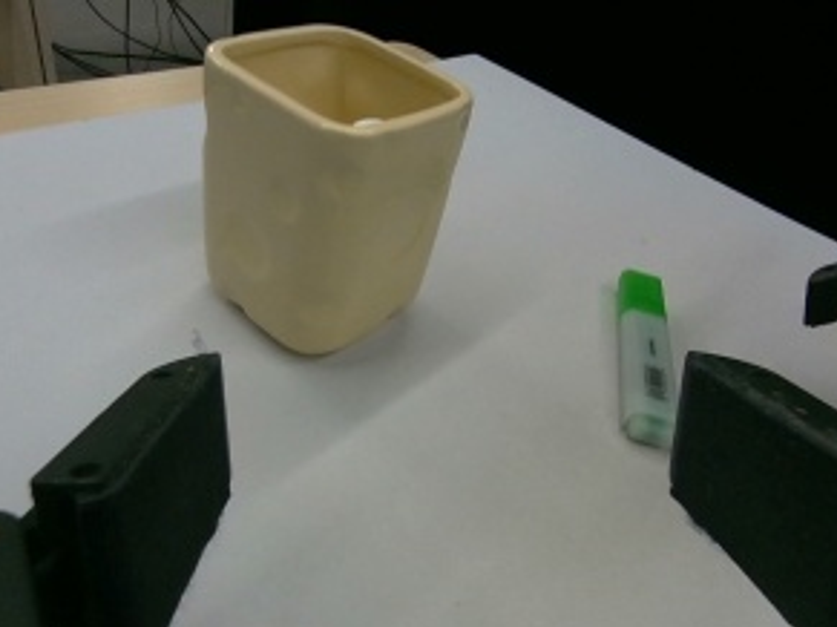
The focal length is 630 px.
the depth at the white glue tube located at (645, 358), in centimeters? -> The depth is 30.6 cm.
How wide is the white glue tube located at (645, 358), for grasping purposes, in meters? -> Looks like 0.026 m.
